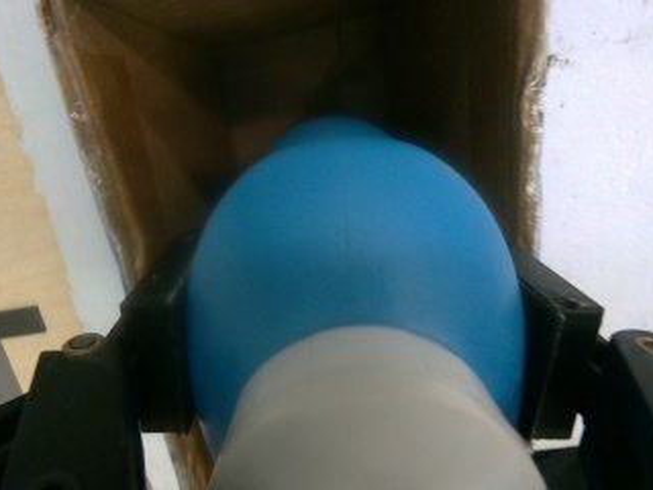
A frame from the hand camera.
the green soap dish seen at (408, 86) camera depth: no green soap dish visible
camera-nearest of point (229, 105) and the blue bulb seen at (352, 276): the blue bulb seen at (352, 276)
